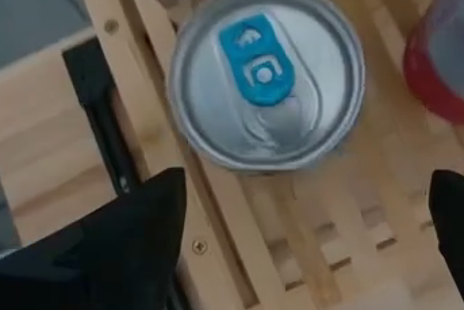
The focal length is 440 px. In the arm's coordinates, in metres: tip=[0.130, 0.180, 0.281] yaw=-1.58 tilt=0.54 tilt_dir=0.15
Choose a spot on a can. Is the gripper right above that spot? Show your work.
Can: pixel (267, 71)
Where the gripper would land: (319, 197)
Error right in the picture ≈ -0.012 m
Error up in the picture ≈ 0.032 m
Picture right, in the arm's axes = (cos(yaw), sin(yaw)) = (cos(-1.58), sin(-1.58)) = (-0.009, -1.000)
Picture up, in the arm's axes = (-sin(yaw), cos(yaw)) = (1.000, -0.009)
Move = error right · picture right + error up · picture up = -0.012 · (-0.009, -1.000) + 0.032 · (1.000, -0.009) = (0.032, 0.012) m
Goal = tip + move = (0.130, 0.180) + (0.032, 0.012) = (0.162, 0.192) m
Length of the move = √(0.032² + 0.012²) = 0.034 m
Lined up (within 0.02 m)? 0.034 ≥ 0.02, so no
